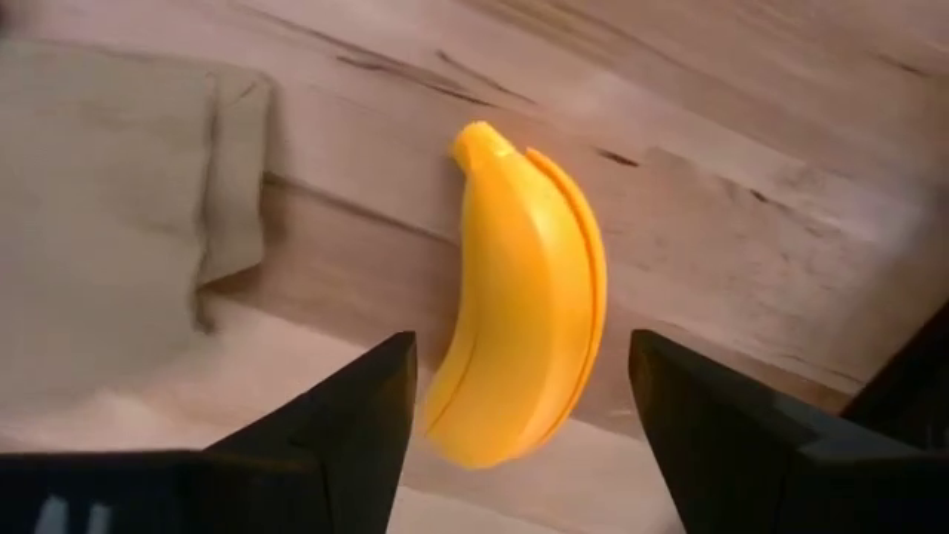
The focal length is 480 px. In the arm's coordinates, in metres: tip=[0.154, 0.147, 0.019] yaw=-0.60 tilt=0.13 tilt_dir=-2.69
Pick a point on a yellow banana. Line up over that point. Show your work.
Yellow banana: pixel (522, 298)
Where the gripper would land: (531, 343)
Offset right in the image ≈ -0.002 m
Offset up in the image ≈ 0.011 m
Image right, in the arm's axes = (cos(yaw), sin(yaw)) = (cos(-0.60), sin(-0.60)) = (0.825, -0.565)
Image up, in the arm's axes = (-sin(yaw), cos(yaw)) = (0.565, 0.825)
Move = offset right * image right + offset up * image up = -0.002 * (0.825, -0.565) + 0.011 * (0.565, 0.825) = (0.005, 0.010) m
Target = tip + move = (0.154, 0.147) + (0.005, 0.010) = (0.159, 0.157) m
Length of the move = sqrt(0.005^2 + 0.010^2) = 0.011 m
Already lined up (within 0.02 m)? 0.011 < 0.02, so yes
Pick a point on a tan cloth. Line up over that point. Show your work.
Tan cloth: pixel (104, 209)
Where the gripper would land: (531, 343)
Offset right in the image ≈ -0.107 m
Offset up in the image ≈ 0.025 m
Image right, in the arm's axes = (cos(yaw), sin(yaw)) = (cos(-0.60), sin(-0.60)) = (0.825, -0.565)
Image up, in the arm's axes = (-sin(yaw), cos(yaw)) = (0.565, 0.825)
Move = offset right * image right + offset up * image up = -0.107 * (0.825, -0.565) + 0.025 * (0.565, 0.825) = (-0.074, 0.081) m
Target = tip + move = (0.154, 0.147) + (-0.074, 0.081) = (0.080, 0.228) m
Length of the move = sqrt((-0.074)^2 + 0.081^2) = 0.110 m
Already lined up (within 0.02 m)? 0.110 >= 0.02, so no
